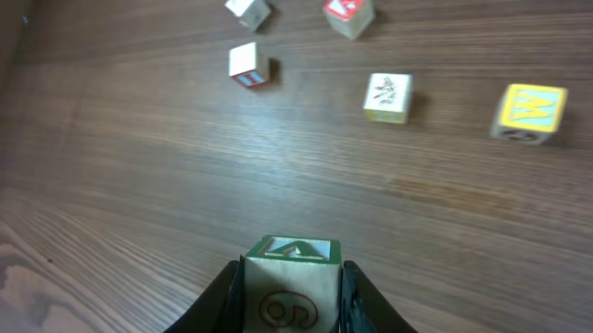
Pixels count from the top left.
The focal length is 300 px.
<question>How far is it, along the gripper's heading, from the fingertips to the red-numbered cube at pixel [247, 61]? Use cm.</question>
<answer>24.1 cm</answer>
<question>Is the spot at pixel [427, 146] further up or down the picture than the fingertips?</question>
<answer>Up</answer>
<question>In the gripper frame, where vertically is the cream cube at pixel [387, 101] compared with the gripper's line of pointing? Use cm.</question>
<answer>Up by 2.0 cm</answer>
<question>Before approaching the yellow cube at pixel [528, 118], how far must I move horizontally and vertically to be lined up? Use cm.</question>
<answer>Right by 15.1 cm, up by 1.9 cm</answer>
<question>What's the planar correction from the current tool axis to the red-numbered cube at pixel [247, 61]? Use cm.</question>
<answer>Left by 4.7 cm, up by 4.2 cm</answer>
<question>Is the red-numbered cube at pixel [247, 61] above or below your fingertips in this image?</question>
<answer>Above</answer>
